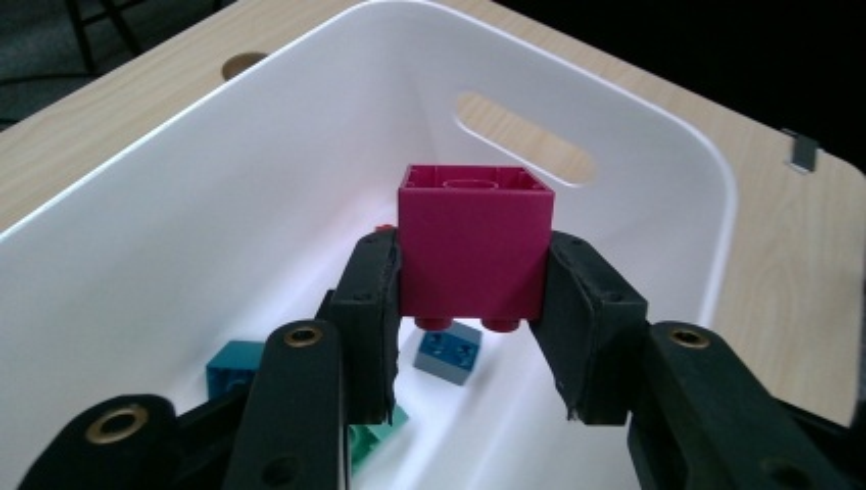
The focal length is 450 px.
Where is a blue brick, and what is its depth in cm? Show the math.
Location: (446, 354)
Endpoints: (420, 338), (475, 360)
Size in the image = sqrt((475 - 420)^2 + (360 - 338)^2) = 59 px
True size: about 3.2 cm
Depth = focal length * true size / size in the image = 450 * 3.2 / 59 = 24.4 cm
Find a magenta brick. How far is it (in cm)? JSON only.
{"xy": [472, 246], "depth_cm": 8.4}
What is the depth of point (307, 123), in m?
0.213
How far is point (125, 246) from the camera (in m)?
0.160
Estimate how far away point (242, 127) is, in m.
0.180
